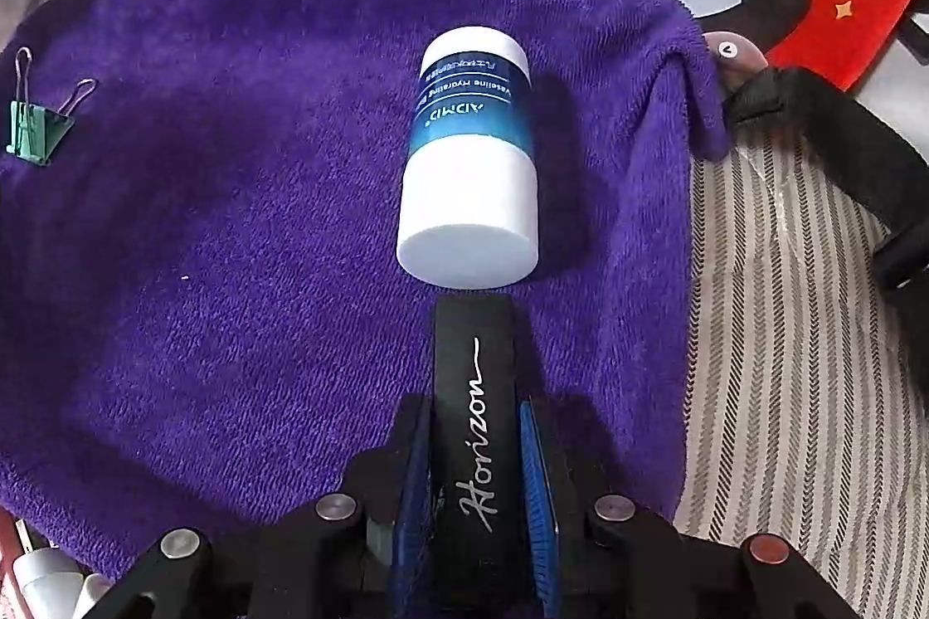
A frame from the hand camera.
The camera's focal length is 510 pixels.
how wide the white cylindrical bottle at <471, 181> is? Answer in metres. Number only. 0.032
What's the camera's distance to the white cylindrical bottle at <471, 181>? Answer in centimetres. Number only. 11.9
